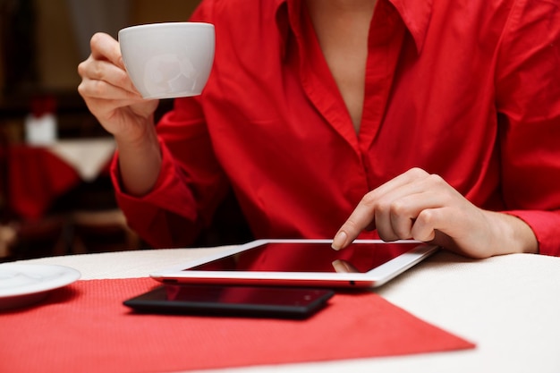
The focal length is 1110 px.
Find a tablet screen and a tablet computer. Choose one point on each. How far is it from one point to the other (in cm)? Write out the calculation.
Tablet screen: pixel (309, 257), depth ≈ 102.1 cm
Tablet computer: pixel (301, 264), depth ≈ 98.2 cm
Difference across the image ≈ 1.0 cm
Depth difference = 102.1 − 98.2 = 3.9 cm
Distance = √(difference across the image² + depth difference²) = √(1.0² + 3.9²) = 4.0 cm
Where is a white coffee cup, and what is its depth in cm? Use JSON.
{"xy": [168, 57], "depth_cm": 107.0}
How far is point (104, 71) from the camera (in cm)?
121.1
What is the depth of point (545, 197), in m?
1.30
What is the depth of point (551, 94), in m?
1.28
